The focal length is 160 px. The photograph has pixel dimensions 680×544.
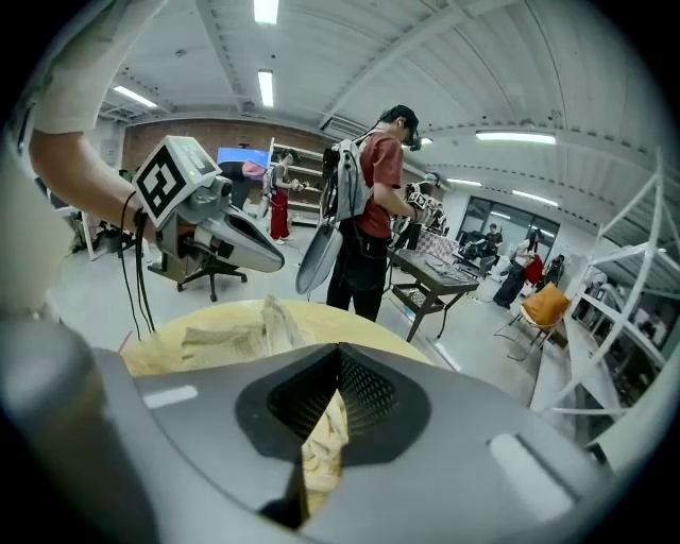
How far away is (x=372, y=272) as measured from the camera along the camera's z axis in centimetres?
86.7

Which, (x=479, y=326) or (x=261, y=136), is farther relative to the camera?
(x=261, y=136)

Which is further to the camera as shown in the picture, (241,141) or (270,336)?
(241,141)

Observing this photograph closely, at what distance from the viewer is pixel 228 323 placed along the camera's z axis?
0.244 meters

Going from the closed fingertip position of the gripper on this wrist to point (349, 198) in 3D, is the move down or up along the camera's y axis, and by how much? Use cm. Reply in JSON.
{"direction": "up", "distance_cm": 35.0}

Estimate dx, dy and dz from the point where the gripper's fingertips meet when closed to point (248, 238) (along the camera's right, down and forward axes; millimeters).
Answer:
(-92, -81, 50)

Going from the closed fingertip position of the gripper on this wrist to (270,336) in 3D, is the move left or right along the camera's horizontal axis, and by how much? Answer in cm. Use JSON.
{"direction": "left", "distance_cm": 10.6}

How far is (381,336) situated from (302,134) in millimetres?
4928

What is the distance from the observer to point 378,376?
0.074 m

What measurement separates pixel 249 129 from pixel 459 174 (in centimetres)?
588.2

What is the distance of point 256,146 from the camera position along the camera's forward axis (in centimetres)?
324.4

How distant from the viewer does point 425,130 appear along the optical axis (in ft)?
8.433

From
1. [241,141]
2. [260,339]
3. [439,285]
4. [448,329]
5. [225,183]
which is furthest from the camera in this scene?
[241,141]

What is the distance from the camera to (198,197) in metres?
0.123

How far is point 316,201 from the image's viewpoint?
4.111 m

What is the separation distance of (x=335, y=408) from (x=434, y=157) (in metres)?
5.596

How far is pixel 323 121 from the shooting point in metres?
3.129

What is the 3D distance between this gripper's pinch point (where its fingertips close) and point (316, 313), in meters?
0.245

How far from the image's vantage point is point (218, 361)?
0.555ft

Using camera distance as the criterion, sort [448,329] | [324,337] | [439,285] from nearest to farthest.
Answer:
1. [324,337]
2. [439,285]
3. [448,329]

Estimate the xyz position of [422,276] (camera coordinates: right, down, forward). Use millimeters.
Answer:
(536, 82, 980)

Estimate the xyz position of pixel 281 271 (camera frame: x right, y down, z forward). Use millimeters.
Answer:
(-726, 87, 1888)

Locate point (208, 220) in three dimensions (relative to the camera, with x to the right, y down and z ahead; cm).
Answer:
(-13.4, -4.5, 13.3)

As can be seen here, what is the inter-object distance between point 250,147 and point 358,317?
4798 millimetres

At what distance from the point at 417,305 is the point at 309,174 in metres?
4.043

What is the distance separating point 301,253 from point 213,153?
3.713 m

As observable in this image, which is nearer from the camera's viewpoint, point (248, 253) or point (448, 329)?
point (248, 253)
